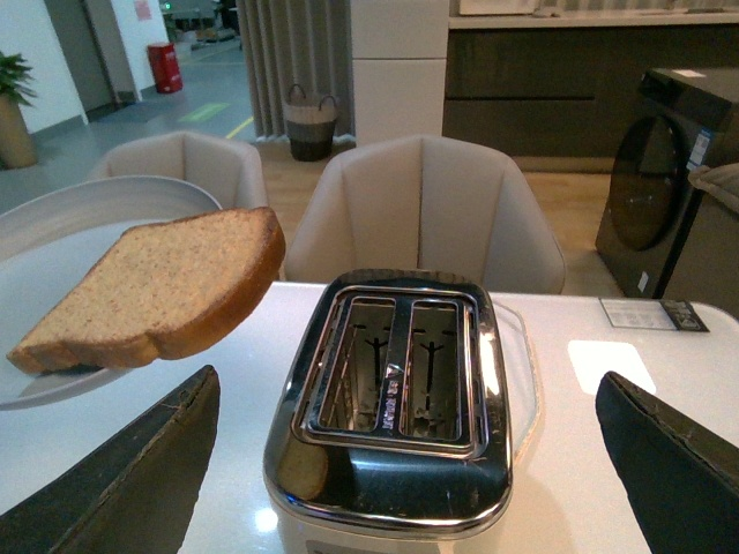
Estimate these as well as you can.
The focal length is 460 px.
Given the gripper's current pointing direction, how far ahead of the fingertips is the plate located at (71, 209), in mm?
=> ~256 mm
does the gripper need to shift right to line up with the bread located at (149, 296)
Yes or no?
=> no
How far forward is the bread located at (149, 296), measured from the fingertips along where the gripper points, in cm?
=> ~12.6 cm
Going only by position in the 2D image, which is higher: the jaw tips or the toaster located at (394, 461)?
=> the jaw tips
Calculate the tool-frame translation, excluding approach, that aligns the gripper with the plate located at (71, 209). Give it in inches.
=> 9.4 in left, 2.3 in down
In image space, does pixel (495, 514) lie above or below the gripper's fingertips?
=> below
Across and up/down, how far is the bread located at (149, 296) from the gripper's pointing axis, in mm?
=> 122 mm left, 55 mm down
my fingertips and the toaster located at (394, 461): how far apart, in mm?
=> ~188 mm
